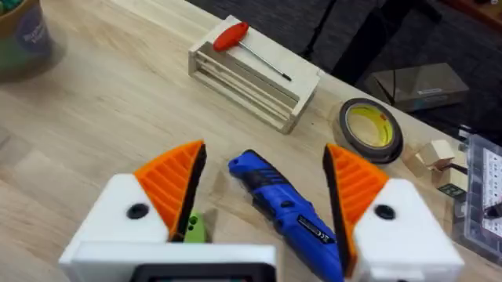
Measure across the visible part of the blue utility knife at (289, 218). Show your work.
Physical size ~ 5.3 cm
Edges: (276, 229), (309, 202)
Apparent size = sqrt((309 - 276)**2 + (229 - 202)**2) = 43 px
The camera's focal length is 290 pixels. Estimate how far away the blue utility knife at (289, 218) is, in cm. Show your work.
Depth = focal length * physical size / apparent size = 290 * 5.3 / 43 = 35.7 cm
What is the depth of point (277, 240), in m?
0.363
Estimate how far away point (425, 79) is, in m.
1.780
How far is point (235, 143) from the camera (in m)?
0.417
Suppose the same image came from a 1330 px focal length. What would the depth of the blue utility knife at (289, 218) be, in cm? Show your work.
Depth = focal length * physical size / apparent size = 1330 * 5.3 / 43 = 163.9 cm
